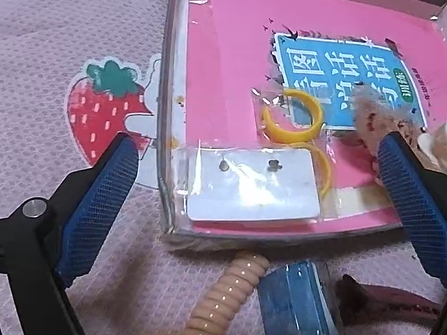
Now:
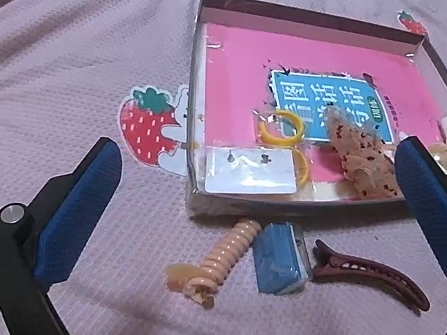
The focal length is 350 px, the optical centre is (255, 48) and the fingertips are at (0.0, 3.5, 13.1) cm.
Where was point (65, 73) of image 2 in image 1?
out of view
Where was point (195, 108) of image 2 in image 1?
[172, 87]
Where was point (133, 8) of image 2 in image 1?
out of view
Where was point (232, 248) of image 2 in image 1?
[229, 300]
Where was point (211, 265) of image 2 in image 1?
[201, 328]
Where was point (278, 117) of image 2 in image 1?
[286, 99]
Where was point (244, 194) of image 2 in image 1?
[246, 222]
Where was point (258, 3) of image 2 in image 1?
out of view
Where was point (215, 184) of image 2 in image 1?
[202, 207]
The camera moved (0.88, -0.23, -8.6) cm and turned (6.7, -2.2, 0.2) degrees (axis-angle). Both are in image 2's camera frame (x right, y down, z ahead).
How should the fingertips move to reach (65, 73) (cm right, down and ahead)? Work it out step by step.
Match in image 1: out of view, so can't triangulate
Depth ≈ 27.0 cm
Right of the camera ≈ -16.5 cm
Down from the camera ≈ 2.1 cm
Offset = (right, down, depth) - fingertips = (-16.5, 2.1, 27.0) - (0.0, 3.5, 13.1) = (-16.5, -1.4, 13.9) cm
Would the fingertips close on that exact spot? no
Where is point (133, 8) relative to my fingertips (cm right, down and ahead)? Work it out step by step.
Match in image 1: out of view, so can't triangulate
Depth ≈ 35.2 cm
Right of the camera ≈ -12.9 cm
Down from the camera ≈ -4.3 cm
Offset = (right, down, depth) - fingertips = (-12.9, -4.3, 35.2) - (0.0, 3.5, 13.1) = (-12.9, -7.8, 22.1) cm
Would the fingertips close on that exact spot? no
